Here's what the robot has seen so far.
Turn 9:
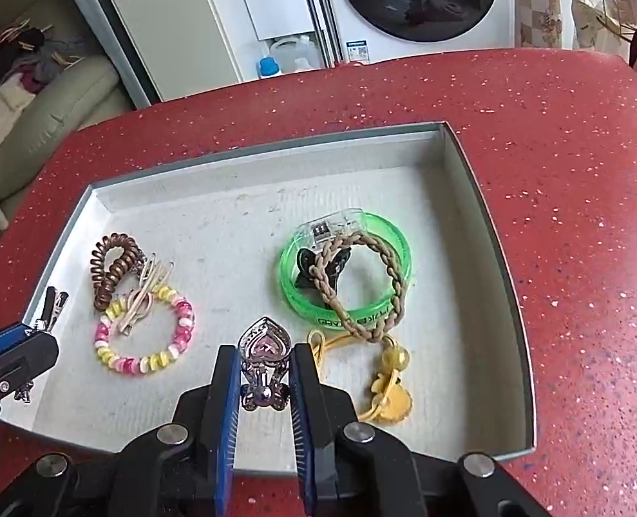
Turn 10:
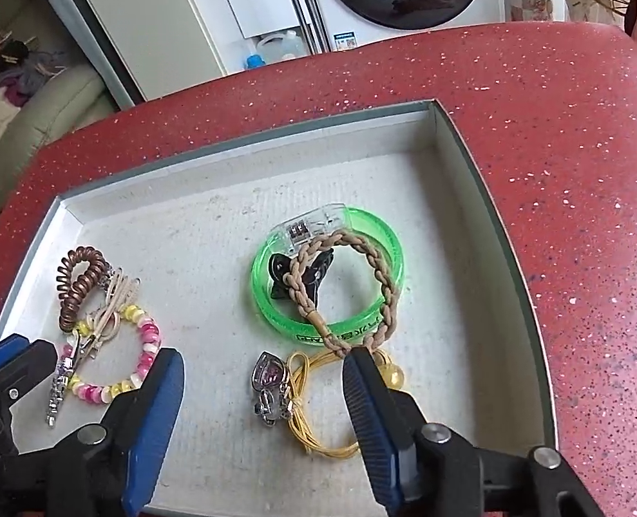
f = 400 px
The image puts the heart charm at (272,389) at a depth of 0.162 metres.
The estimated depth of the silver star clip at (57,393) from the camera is 0.184 metres.
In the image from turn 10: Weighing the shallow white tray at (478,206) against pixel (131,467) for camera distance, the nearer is pixel (131,467).
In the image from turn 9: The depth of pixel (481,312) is 0.198 metres.
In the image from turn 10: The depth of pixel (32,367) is 0.145 metres.
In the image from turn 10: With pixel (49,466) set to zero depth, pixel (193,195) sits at 0.213 metres.
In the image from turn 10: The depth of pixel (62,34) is 0.958 metres.
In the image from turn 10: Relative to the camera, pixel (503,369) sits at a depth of 0.149 metres.
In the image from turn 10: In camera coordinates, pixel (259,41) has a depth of 1.187 metres.
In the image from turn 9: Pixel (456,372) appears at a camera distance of 0.184 metres.
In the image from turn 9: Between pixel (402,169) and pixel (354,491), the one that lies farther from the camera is pixel (402,169).
